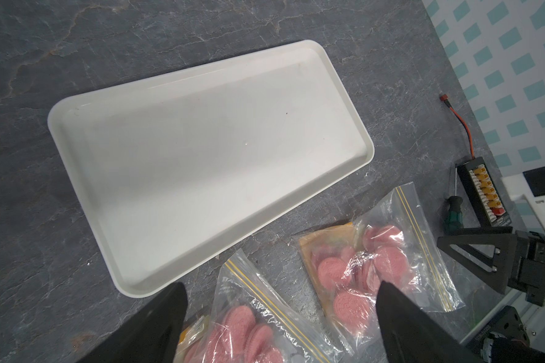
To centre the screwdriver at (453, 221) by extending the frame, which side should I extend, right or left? right
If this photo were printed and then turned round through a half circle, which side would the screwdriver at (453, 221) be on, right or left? left
